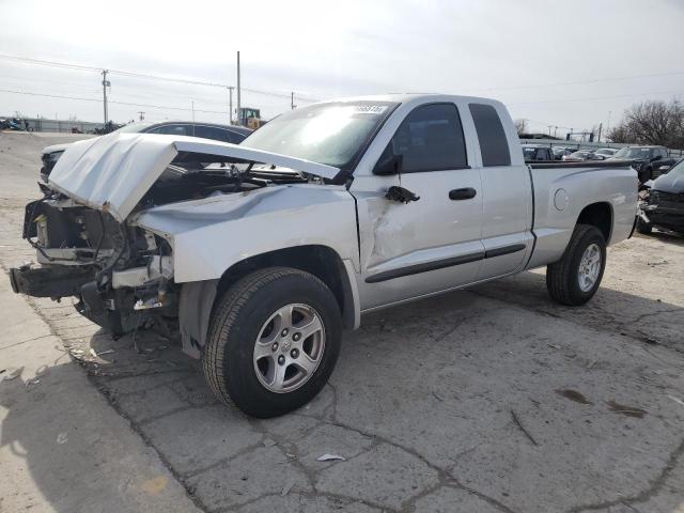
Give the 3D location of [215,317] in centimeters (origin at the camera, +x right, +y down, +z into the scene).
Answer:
(-69, 33, 293)

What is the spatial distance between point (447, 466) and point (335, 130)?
7.86ft

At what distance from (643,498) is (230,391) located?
2092 millimetres

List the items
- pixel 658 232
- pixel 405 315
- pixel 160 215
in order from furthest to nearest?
pixel 658 232 > pixel 405 315 > pixel 160 215

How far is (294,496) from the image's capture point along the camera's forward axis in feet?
8.14

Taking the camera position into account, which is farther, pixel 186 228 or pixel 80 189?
pixel 80 189

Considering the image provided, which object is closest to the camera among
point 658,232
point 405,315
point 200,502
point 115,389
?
point 200,502

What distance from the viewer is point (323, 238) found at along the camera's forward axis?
325 cm

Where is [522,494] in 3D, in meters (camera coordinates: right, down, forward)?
(0.85, 1.12, 2.54)

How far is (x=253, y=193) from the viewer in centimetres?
312

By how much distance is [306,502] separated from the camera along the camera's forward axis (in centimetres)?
244

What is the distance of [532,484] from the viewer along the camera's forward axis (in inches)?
103

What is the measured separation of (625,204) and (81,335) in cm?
548

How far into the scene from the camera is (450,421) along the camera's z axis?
125 inches

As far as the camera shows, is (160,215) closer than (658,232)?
Yes

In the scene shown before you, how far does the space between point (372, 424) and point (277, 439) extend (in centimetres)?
55

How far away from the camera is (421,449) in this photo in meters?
2.88

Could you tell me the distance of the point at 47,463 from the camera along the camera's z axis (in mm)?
2711

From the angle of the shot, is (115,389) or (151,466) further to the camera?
(115,389)

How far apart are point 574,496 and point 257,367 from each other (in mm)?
1707

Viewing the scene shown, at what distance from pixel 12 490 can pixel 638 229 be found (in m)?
11.2

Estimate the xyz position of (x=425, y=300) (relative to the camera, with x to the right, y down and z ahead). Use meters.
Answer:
(0.85, 0.45, 5.50)

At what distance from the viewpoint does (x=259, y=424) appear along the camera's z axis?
3.09 meters
